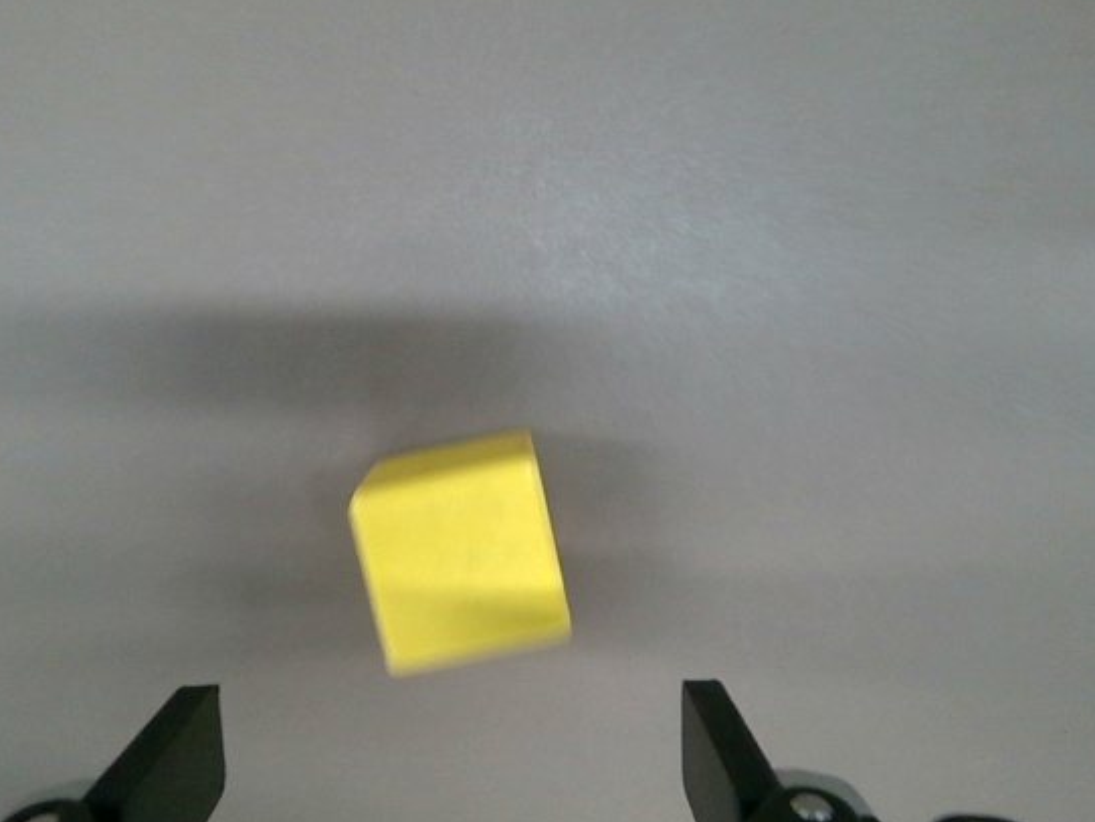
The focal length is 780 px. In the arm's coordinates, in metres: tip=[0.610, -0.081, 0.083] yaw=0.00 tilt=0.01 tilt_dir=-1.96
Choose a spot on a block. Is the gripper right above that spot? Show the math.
Block: at (461, 550)
Spot straight below the gripper: (460, 635)
Offset right in the image ≈ 0.001 m
Offset up in the image ≈ 0.022 m
Image right, in the arm's axes = (cos(yaw), sin(yaw)) = (cos(0.00), sin(0.00)) = (1.000, 0.000)
Image up, in the arm's axes = (-sin(yaw), cos(yaw)) = (0.000, 1.000)
Move = offset right × image right + offset up × image up = 0.001 × (1.000, 0.000) + 0.022 × (0.000, 1.000) = (0.001, 0.022) m
Goal = tip + move = (0.610, -0.081) + (0.001, 0.022) = (0.611, -0.059) m
Distance to move = √(0.001² + 0.022²) = 0.022 m
Lined up (within 0.02 m)? 0.022 ≥ 0.02, so no
